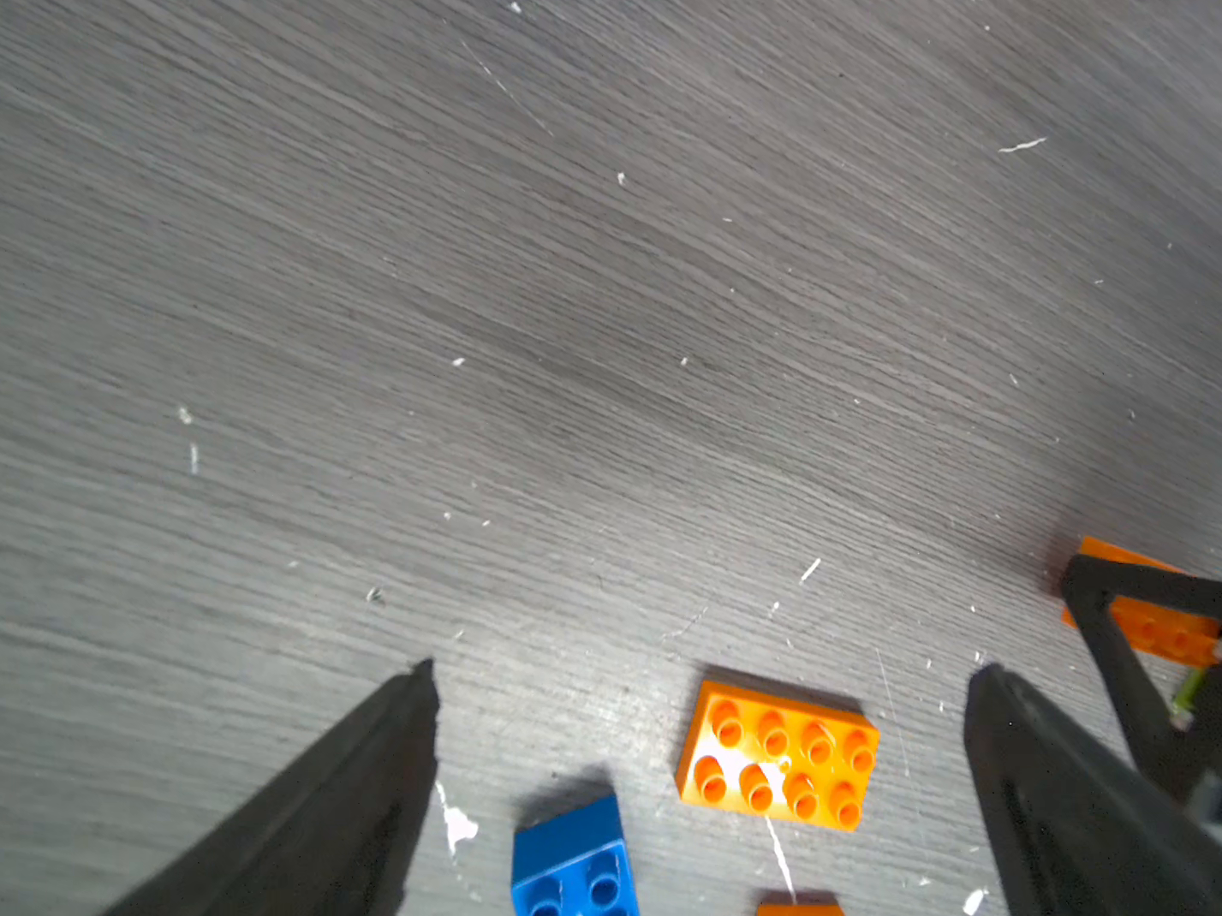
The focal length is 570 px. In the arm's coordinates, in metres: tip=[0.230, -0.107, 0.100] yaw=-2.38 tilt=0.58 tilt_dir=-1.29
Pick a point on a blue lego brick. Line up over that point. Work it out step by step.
Blue lego brick: pixel (571, 865)
Spot straight below the gripper: (607, 573)
Error right in the image ≈ -0.012 m
Error up in the image ≈ -0.070 m
Image right, in the arm's axes = (cos(yaw), sin(yaw)) = (cos(-2.38), sin(-2.38)) = (-0.724, -0.690)
Image up, in the arm's axes = (-sin(yaw), cos(yaw)) = (0.690, -0.724)
Move = error right × image right + error up × image up = -0.012 × (-0.724, -0.690) + (-0.070) × (0.690, -0.724) = (-0.040, 0.059) m
Target = tip + move = (0.230, -0.107) + (-0.040, 0.059) = (0.190, -0.048) m
Distance to move = √((-0.040)² + 0.059²) = 0.071 m
Lined up before moving (within 0.02 m)? 0.071 ≥ 0.02, so no
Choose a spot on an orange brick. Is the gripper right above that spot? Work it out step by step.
Orange brick: pixel (777, 758)
Spot straight below the gripper: (607, 573)
Error right in the image ≈ 0.051 m
Error up in the image ≈ -0.054 m
Image right, in the arm's axes = (cos(yaw), sin(yaw)) = (cos(-2.38), sin(-2.38)) = (-0.724, -0.690)
Image up, in the arm's axes = (-sin(yaw), cos(yaw)) = (0.690, -0.724)
Move = error right × image right + error up × image up = 0.051 × (-0.724, -0.690) + (-0.054) × (0.690, -0.724) = (-0.074, 0.004) m
Target = tip + move = (0.230, -0.107) + (-0.074, 0.004) = (0.156, -0.103) m
Distance to move = √((-0.074)² + 0.004²) = 0.074 m
Lined up (within 0.02 m)? 0.074 ≥ 0.02, so no
